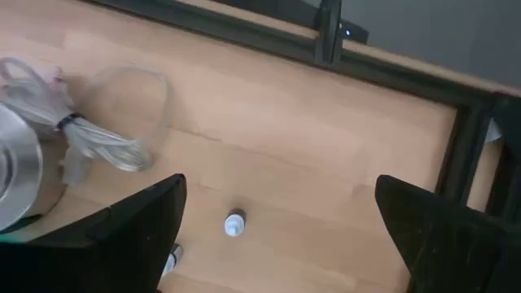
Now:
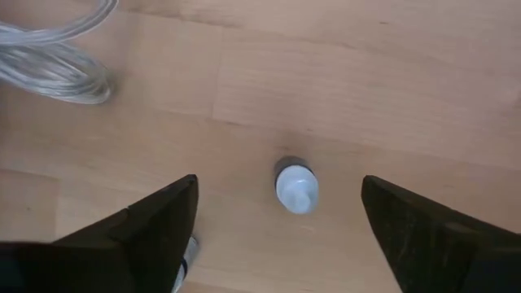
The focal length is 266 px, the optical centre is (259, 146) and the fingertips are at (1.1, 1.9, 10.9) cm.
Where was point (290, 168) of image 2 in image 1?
[232, 215]
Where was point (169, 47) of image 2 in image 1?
[183, 147]
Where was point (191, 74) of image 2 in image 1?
[192, 161]
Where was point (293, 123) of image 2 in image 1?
[241, 191]
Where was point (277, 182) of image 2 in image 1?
[228, 221]
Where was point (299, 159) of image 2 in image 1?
[240, 210]
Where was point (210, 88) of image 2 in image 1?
[201, 169]
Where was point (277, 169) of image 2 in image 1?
[229, 214]
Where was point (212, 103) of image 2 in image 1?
[200, 177]
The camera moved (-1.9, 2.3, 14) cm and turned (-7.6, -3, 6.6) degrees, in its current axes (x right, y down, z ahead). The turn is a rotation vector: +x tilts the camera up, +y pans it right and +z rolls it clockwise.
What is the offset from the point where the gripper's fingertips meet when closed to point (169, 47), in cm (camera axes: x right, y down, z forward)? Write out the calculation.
Same point in image 1: (183, 147)
Lens distortion: small
Without the rotation = (183, 147) rotated by (7.6, 3, -6.6) degrees = (196, 120)
Parallax in y = 120 - 47 = 73 px
Pixels from centre = 120 - 146 = -26 px
Depth = (focal length * move down - pixels from centre * move ahead) / parallax = (266 * 2.3 - (-26) * 14) / 73 = (611.8 - (-364)) / 73 = 975.8 / 73 = 13.4 cm
Right of the camera = (x - centre x) * depth / focal length = (169 - 259) * 13.4 / 266 = -4.5 cm
Down from the camera = (y - centre y) * depth / focal length = (47 - 146) * 13.4 / 266 = -5.0 cm
From the fingertips = (right, down, depth) - fingertips = (-4.5, -5.0, 13.4) - (1.1, 1.9, 10.9) = (-5.6, -6.9, 2.5) cm
Would the fingertips close on that exact spot? no
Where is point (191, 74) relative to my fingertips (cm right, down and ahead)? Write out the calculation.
Same point in image 1: (192, 161)
Lens distortion: small
Without the rotation = (192, 161) rotated by (7.6, 3, -6.6) degrees = (207, 132)
Parallax in y = 132 - 74 = 58 px
Pixels from centre = 132 - 146 = -14 px
Depth = (focal length * move down - pixels from centre * move ahead) / parallax = (266 * 2.3 - (-14) * 14) / 58 = (611.8 - (-196)) / 58 = 807.8 / 58 = 13.9 cm
Right of the camera = (x - centre x) * depth / focal length = (191 - 259) * 13.9 / 266 = -3.6 cm
Down from the camera = (y - centre y) * depth / focal length = (74 - 146) * 13.9 / 266 = -3.8 cm
From the fingertips = (right, down, depth) - fingertips = (-3.6, -3.8, 13.9) - (1.1, 1.9, 10.9) = (-4.7, -5.7, 3.0) cm
Would the fingertips close on that exact spot? no
